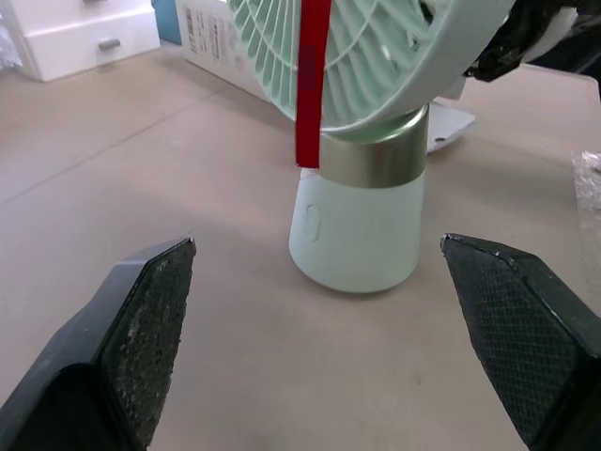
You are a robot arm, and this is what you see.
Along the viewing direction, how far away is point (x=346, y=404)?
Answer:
about 15 cm
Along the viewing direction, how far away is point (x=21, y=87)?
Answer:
about 38 cm
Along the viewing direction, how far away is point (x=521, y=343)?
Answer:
about 7 cm
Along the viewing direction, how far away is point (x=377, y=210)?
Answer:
about 18 cm
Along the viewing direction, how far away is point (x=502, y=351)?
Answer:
about 7 cm
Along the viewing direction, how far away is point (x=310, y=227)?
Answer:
about 20 cm
